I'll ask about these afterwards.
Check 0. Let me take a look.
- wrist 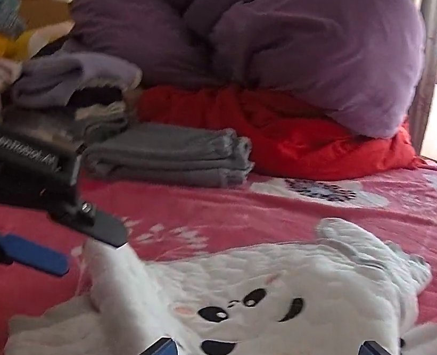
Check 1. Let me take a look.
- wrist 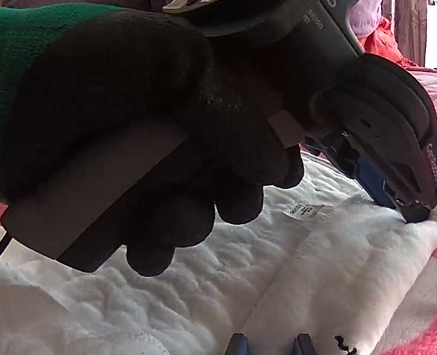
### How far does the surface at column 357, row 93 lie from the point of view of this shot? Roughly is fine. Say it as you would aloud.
Five inches.

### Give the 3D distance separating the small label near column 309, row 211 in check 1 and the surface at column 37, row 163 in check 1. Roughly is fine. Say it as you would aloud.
Six inches.

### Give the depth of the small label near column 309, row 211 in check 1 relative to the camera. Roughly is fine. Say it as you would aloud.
Nine inches.

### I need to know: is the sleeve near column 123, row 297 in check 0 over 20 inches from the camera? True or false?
False.

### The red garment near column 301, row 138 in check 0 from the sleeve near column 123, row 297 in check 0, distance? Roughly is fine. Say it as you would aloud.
Twenty inches.

